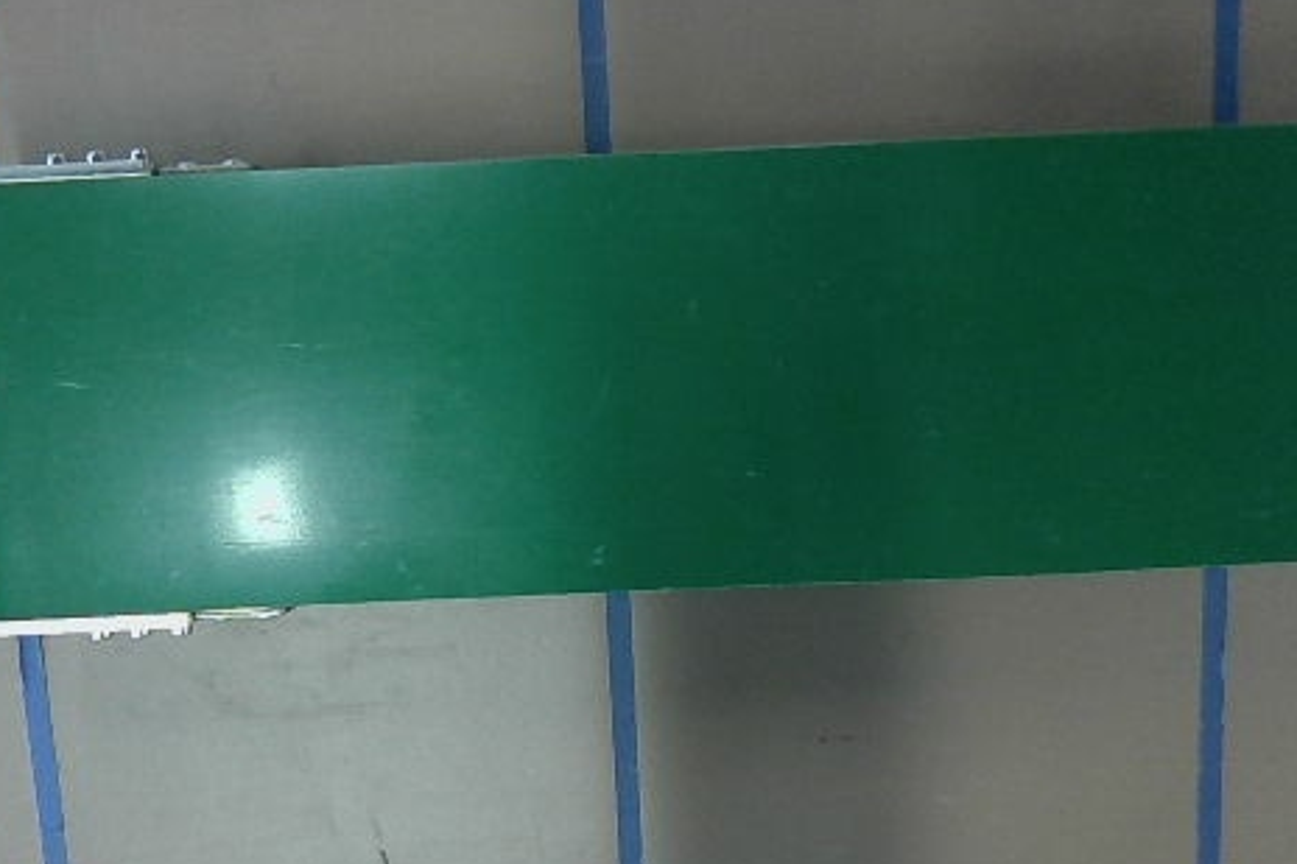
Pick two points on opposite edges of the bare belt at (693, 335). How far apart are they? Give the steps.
True size ≈ 14.6 cm
Endpoints: (686, 156), (704, 586)
Apparent size = √((704 − 686)² + (586 − 156)²) = 430 px
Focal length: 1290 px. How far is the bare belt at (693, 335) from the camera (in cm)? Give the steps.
Depth = focal length × true size ÷ apparent size = 1290 × 14.6 ÷ 430 = 43.8 cm
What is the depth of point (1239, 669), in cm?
52.4
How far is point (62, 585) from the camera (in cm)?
45.3
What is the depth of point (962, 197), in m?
0.434
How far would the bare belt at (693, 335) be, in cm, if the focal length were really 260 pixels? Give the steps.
Depth = focal length × true size ÷ apparent size = 260 × 14.6 ÷ 430 = 8.8 cm
